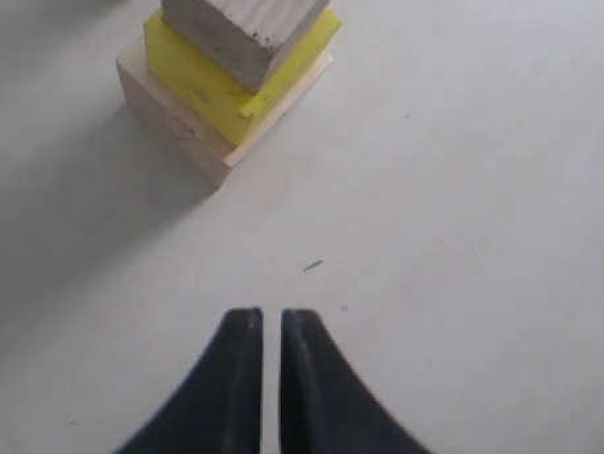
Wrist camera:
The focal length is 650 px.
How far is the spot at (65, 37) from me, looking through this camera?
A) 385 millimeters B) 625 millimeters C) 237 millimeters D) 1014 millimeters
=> A) 385 millimeters
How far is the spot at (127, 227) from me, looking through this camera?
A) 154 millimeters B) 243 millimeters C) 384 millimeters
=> C) 384 millimeters
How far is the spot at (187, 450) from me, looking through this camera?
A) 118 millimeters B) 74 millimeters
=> B) 74 millimeters
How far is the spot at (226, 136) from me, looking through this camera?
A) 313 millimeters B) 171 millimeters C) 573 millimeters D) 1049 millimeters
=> A) 313 millimeters
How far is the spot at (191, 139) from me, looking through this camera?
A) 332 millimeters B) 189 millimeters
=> A) 332 millimeters
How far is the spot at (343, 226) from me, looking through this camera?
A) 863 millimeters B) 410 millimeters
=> B) 410 millimeters
